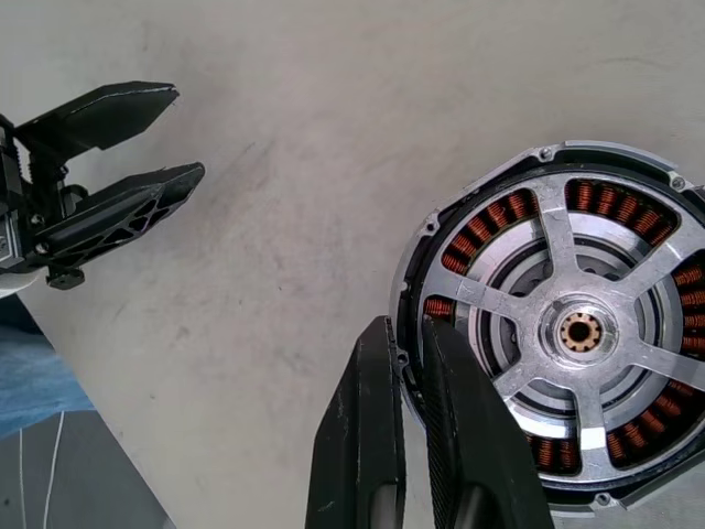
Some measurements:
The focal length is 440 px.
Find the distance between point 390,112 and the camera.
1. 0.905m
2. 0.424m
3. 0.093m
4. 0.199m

4

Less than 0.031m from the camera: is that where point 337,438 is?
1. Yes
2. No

2

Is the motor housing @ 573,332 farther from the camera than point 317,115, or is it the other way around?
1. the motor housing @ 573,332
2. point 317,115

2

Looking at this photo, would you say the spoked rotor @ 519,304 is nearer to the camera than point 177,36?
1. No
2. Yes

2

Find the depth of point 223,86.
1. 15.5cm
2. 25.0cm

2

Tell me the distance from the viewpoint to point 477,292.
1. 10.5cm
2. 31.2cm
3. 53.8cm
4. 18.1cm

1

